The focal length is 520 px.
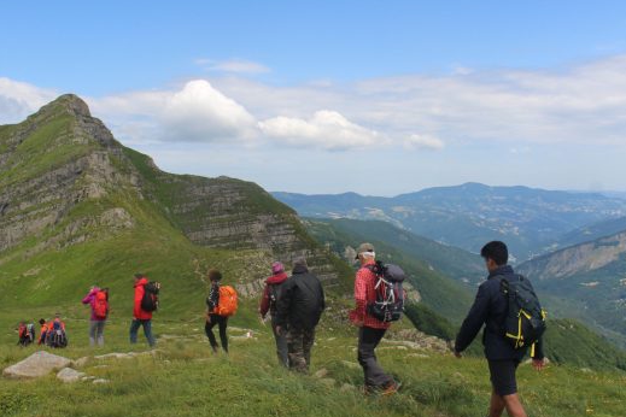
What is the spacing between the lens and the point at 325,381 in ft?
42.2

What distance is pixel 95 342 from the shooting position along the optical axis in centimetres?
2569

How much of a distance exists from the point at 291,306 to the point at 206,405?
4045mm

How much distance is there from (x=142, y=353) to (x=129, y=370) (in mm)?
4513

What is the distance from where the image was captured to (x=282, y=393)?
1139 centimetres

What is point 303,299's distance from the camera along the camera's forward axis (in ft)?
46.4

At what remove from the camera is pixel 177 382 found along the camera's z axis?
1276 cm

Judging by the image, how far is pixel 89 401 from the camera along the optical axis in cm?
1161

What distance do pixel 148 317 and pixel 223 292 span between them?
662 cm

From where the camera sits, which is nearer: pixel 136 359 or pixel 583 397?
pixel 583 397

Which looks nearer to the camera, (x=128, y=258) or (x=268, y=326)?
(x=268, y=326)

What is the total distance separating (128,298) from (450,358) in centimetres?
5185

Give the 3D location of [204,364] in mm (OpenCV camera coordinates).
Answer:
(-3170, 4574, 15097)

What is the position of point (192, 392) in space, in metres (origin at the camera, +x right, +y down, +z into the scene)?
(-2.77, 4.23, 11.86)

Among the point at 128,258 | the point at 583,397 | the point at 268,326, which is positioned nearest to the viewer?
the point at 583,397

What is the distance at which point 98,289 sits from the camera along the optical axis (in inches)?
969

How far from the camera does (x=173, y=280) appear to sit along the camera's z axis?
68.6m

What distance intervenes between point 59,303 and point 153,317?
2124 centimetres

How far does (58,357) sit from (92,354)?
144 inches

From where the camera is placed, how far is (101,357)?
18455 millimetres

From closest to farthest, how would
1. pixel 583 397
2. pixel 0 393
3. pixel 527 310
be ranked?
pixel 527 310, pixel 0 393, pixel 583 397

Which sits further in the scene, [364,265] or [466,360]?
[466,360]

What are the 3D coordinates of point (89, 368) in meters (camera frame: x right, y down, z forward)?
(-6.90, 4.97, 15.86)
